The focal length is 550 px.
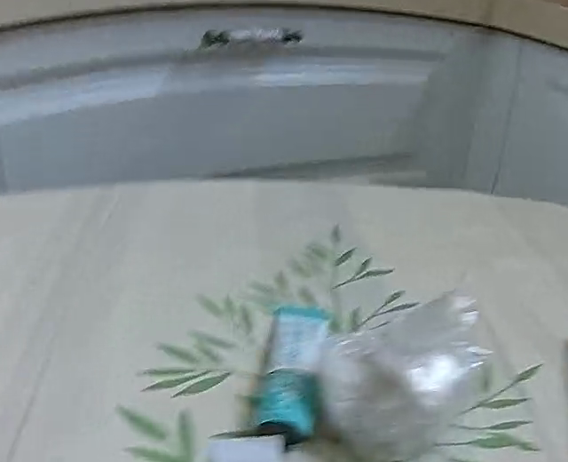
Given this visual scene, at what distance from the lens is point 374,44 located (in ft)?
2.357

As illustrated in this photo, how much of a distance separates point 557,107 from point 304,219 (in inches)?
22.52

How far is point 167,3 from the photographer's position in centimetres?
55.2

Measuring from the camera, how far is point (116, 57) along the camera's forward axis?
56.4 cm

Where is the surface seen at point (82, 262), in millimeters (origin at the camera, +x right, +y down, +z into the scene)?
(-111, 14, 289)

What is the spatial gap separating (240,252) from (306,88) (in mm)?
449

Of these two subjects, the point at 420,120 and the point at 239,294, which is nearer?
the point at 239,294

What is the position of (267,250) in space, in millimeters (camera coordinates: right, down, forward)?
(-9, 11, 309)

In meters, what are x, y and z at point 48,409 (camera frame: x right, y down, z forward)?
(-0.092, 0.066, 0.189)

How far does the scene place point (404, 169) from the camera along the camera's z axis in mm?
849

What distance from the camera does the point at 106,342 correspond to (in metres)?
0.228

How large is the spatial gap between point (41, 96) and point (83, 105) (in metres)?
0.049

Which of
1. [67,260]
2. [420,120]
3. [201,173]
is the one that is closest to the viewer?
[67,260]

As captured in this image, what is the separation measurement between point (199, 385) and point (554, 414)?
0.152 metres

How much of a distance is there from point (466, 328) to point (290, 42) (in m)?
0.525

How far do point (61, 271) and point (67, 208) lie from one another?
8.5 centimetres

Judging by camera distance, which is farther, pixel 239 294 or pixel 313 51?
pixel 313 51

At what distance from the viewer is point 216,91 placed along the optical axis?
64.1cm

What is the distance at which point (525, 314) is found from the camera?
0.271 metres

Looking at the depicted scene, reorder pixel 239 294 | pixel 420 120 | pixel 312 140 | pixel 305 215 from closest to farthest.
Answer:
pixel 239 294 < pixel 305 215 < pixel 312 140 < pixel 420 120

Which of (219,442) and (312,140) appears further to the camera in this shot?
(312,140)

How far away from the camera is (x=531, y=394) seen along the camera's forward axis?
21.5 cm

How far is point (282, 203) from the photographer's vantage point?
0.369 meters
